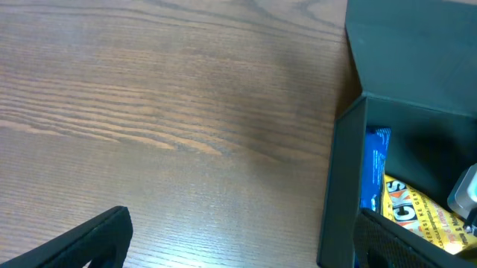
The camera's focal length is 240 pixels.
left or right of the jaws: the lid Answer: Right
How far does the arm still need to advance before the fingertips are even with the lid? Answer: 321 mm
How big a vertical shift, in the gripper's own frame, aims the gripper at the lid? Answer: 47 mm up
What forward advance puts the fingertips level with the yellow packet? Answer: 116 mm
Is the yellow packet left or right of the robot hand? Answer: Right
